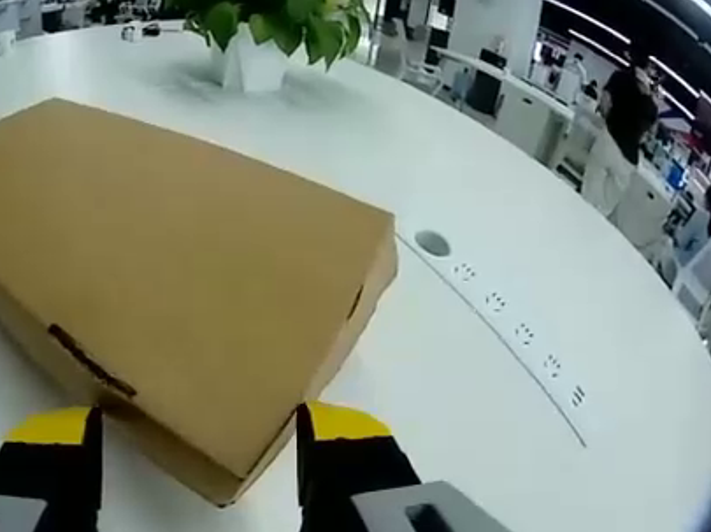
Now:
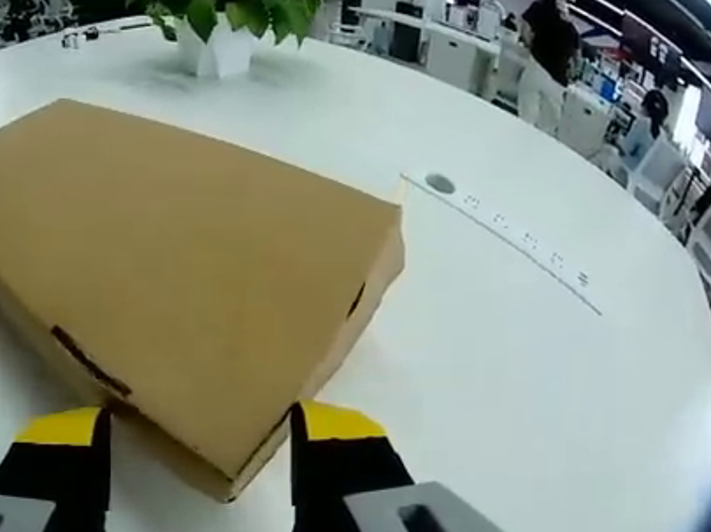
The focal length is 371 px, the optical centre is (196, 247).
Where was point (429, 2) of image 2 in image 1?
[513, 55]
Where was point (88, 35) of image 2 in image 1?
[147, 31]
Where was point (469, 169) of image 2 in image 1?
[481, 232]
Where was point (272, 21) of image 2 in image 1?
[306, 40]
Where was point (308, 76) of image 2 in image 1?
[344, 102]
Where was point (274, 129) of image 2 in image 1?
[266, 151]
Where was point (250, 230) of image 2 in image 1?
[40, 250]
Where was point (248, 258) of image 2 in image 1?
[14, 277]
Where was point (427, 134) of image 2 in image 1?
[447, 184]
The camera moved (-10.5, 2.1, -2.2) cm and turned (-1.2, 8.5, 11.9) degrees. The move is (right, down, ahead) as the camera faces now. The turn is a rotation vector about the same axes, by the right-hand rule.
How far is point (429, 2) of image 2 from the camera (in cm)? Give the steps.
In image 1: (513, 55)
Lens distortion: too large to triangulate
Depth by eye ~ 346.1 cm
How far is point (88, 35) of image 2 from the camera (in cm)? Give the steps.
In image 1: (147, 31)
Lens distortion: too large to triangulate
Depth by eye ~ 107.3 cm
